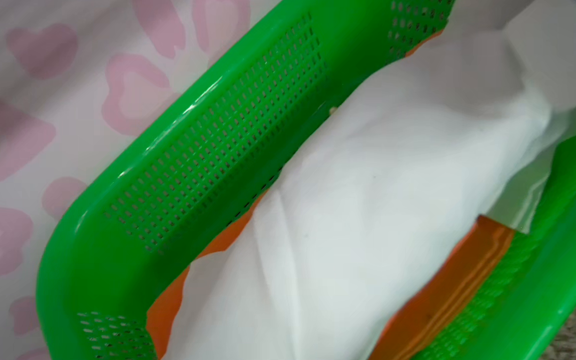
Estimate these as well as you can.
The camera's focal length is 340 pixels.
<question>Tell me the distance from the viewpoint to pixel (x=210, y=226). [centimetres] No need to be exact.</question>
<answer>31 cm</answer>
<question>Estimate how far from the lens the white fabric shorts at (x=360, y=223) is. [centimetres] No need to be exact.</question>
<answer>15 cm</answer>
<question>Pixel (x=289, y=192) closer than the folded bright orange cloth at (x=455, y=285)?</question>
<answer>Yep</answer>
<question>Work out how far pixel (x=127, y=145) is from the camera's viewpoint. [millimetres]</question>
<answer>248 mm</answer>
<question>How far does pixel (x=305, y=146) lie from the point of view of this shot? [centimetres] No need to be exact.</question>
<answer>18 cm</answer>
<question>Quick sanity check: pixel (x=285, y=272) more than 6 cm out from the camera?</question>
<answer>Yep</answer>
